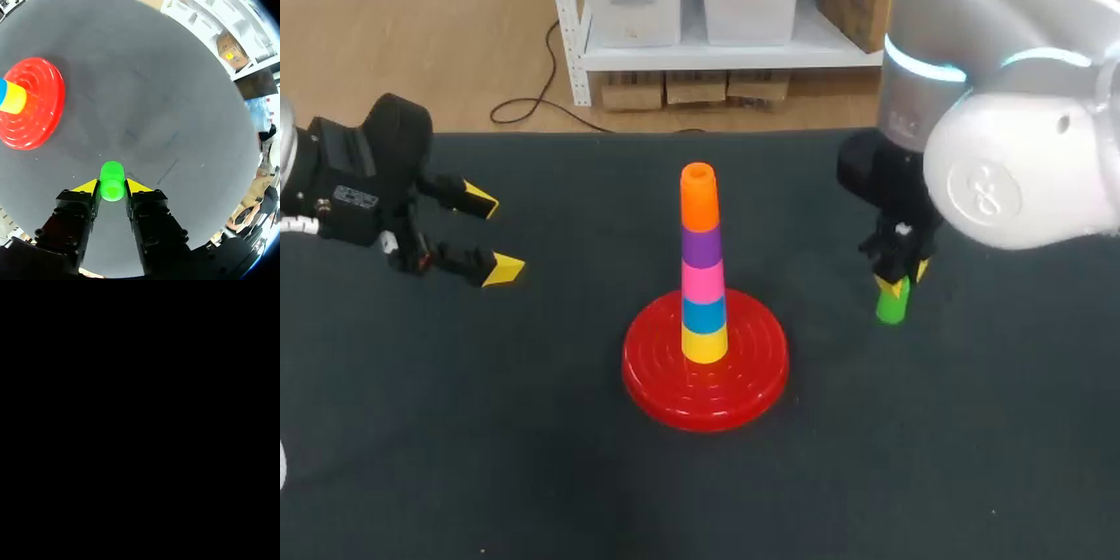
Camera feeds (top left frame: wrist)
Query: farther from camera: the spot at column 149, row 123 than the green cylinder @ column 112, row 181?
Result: yes
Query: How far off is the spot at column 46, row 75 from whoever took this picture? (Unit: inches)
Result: 5.1 inches
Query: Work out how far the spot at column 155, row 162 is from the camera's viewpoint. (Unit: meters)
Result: 0.203 meters
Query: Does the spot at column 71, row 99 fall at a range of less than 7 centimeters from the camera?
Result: no
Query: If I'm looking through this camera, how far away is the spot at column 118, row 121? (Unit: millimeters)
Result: 184 millimeters
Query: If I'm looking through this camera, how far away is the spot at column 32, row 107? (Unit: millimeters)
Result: 130 millimeters
